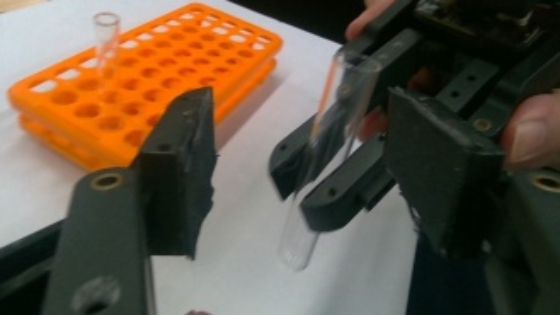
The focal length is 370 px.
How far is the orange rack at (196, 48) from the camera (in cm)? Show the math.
Real size: about 24.8 cm
Edge pixels: (39, 139), (268, 30)
Apparent size = sqrt((268 - 39)^2 + (139 - 30)^2) = 254 px
Distance from the camera = focal length * real size / apparent size = 370 * 24.8 / 254 = 36.1 cm
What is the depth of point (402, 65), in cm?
16.5
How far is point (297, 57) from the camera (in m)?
0.483
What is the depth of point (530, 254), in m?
0.060
